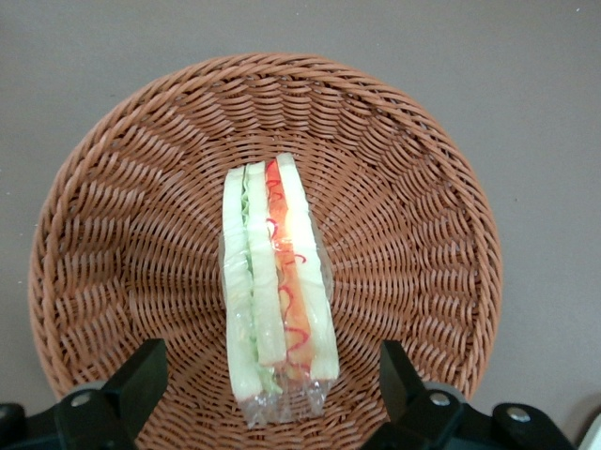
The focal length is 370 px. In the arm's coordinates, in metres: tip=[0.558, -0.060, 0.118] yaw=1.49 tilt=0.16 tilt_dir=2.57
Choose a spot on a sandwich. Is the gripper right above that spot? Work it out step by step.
Sandwich: at (274, 291)
Spot straight below the gripper: (276, 344)
Error right in the image ≈ -0.001 m
Error up in the image ≈ 0.023 m
Image right, in the arm's axes = (cos(yaw), sin(yaw)) = (cos(1.49), sin(1.49)) = (0.081, 0.997)
Image up, in the arm's axes = (-sin(yaw), cos(yaw)) = (-0.997, 0.081)
Move = error right · image right + error up · image up = -0.001 · (0.081, 0.997) + 0.023 · (-0.997, 0.081) = (-0.023, 0.001) m
New position = tip + move = (0.558, -0.060) + (-0.023, 0.001) = (0.535, -0.059) m
Length of the move = √((-0.023)² + 0.001²) = 0.023 m
Lined up (within 0.02 m)? 0.023 ≥ 0.02, so no
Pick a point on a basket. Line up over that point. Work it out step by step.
Basket: at (122, 234)
Spot straight below the gripper: (276, 344)
Error right in the image ≈ -0.107 m
Error up in the image ≈ 0.049 m
Image right, in the arm's axes = (cos(yaw), sin(yaw)) = (cos(1.49), sin(1.49)) = (0.081, 0.997)
Image up, in the arm's axes = (-sin(yaw), cos(yaw)) = (-0.997, 0.081)
Move = error right · image right + error up · image up = -0.107 · (0.081, 0.997) + 0.049 · (-0.997, 0.081) = (-0.058, -0.103) m
New position = tip + move = (0.558, -0.060) + (-0.058, -0.103) = (0.500, -0.163) m
Length of the move = √((-0.058)² + (-0.103)²) = 0.118 m
Lined up already (within 0.02 m)? 0.118 ≥ 0.02, so no
